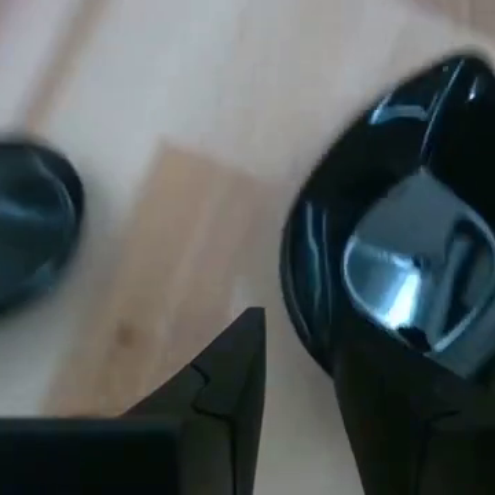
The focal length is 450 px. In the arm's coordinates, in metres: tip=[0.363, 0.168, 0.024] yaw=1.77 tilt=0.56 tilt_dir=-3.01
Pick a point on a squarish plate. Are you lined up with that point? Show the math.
Squarish plate: at (455, 235)
Spot straight below the gripper: (299, 326)
Error right in the picture ≈ 0.039 m
Error up in the picture ≈ 0.022 m
Picture right, in the arm's axes = (cos(yaw), sin(yaw)) = (cos(1.77), sin(1.77)) = (-0.198, 0.980)
Picture up, in the arm's axes = (-sin(yaw), cos(yaw)) = (-0.980, -0.198)
Move = error right · picture right + error up · picture up = 0.039 · (-0.198, 0.980) + 0.022 · (-0.980, -0.198) = (-0.029, 0.034) m
New position = tip + move = (0.363, 0.168) + (-0.029, 0.034) = (0.334, 0.202) m
Length of the move = √((-0.029)² + 0.034²) = 0.045 m
Lined up (within 0.02 m)? 0.045 ≥ 0.02, so no
